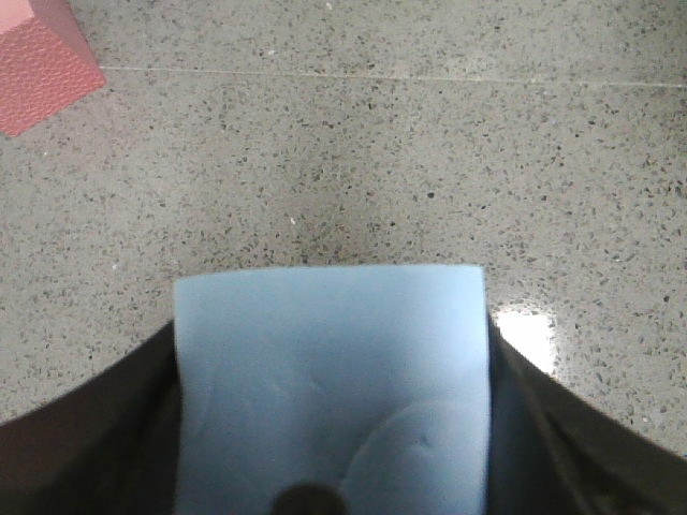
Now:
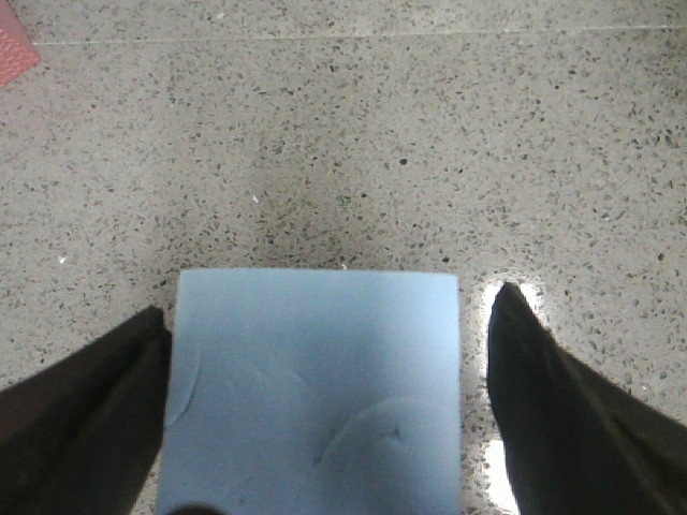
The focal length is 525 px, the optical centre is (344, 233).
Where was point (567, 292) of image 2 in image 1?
[577, 325]
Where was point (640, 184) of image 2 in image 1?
[650, 229]
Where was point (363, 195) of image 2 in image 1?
[392, 224]
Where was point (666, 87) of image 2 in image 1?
[678, 142]
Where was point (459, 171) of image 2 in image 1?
[482, 207]
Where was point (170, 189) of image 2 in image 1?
[216, 207]
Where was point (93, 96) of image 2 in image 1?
[152, 118]
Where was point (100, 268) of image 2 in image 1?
[148, 276]
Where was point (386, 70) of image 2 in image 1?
[420, 110]
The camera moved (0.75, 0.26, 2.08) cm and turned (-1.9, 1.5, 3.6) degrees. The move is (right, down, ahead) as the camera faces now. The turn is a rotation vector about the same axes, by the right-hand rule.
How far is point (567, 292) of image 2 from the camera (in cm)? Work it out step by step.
In image 1: (577, 325)
Lens distortion: small
Without the rotation = (577, 325) rotated by (1.9, -1.5, -3.6) degrees = (564, 292)
Shift in x = 564 - 567 = -3 px, too small to triangulate
Depth ≈ 21.4 cm
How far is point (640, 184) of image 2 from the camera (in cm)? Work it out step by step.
In image 1: (650, 229)
Lens distortion: small
Without the rotation = (650, 229) rotated by (1.9, -1.5, -3.6) degrees = (631, 193)
Shift in x = 631 - 640 = -9 px, too small to triangulate
Depth ≈ 22.0 cm
